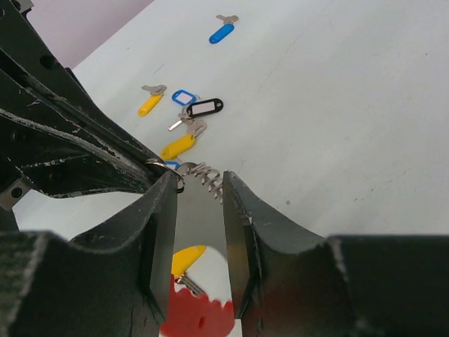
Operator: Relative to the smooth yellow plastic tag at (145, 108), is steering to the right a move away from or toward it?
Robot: away from
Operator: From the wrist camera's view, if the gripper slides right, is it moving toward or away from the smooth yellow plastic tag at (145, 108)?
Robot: away from
